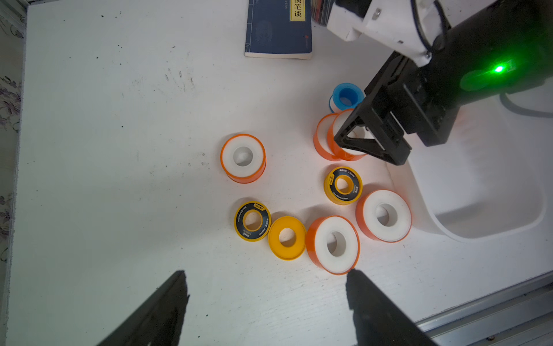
<question>teleop check: sideways distance from claw to the orange-rimmed roll at (x=242, y=152)? Round it.</question>
<answer>Best guess: 0.05 meters left.</answer>
<question>How far forward, along the gripper's axis, is the orange-rimmed roll at (x=242, y=152) from the tips of the jaws? Round it.</question>
<answer>0.23 meters more.</answer>
<question>In the photo, does the outermost orange roll at (x=383, y=212) appear to the left of the hand? Yes or no?</question>
<answer>no</answer>
<question>How far is the outermost orange roll at (x=383, y=212) from where the picture was taken? Round it.</question>
<answer>It's roughly 0.31 meters from the lens.</answer>
